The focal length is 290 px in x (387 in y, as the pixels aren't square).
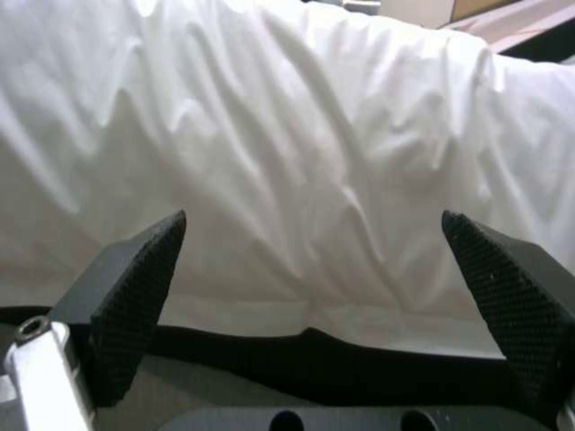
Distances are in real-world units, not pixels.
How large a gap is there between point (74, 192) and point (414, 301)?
329 mm

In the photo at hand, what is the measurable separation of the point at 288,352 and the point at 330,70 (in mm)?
242

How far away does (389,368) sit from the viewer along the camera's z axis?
12.91 inches

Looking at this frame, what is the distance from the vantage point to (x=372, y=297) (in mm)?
290

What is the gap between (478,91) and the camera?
261 mm

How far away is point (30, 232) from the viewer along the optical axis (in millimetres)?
286

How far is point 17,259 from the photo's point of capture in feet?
0.990

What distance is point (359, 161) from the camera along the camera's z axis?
0.257 metres

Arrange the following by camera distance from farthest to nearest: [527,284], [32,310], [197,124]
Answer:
[32,310] → [197,124] → [527,284]

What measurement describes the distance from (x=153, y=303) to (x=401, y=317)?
261 millimetres

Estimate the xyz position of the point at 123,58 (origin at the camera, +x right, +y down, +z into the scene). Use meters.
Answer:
(-0.142, -0.102, 0.251)

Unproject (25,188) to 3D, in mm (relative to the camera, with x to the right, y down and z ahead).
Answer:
(-242, -20, 268)

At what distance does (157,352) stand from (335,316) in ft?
0.798

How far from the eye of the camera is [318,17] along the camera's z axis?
0.865 feet

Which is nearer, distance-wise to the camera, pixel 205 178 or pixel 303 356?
pixel 205 178

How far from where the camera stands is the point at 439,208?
0.263 meters

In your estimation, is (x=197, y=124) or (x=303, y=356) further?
(x=303, y=356)

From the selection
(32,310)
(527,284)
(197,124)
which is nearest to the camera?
(527,284)

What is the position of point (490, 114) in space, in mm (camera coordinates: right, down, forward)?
(178, -68, 259)

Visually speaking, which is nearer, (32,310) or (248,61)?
(248,61)

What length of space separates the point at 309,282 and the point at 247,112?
0.426ft

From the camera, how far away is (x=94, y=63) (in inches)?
9.93

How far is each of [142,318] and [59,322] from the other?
0.075ft
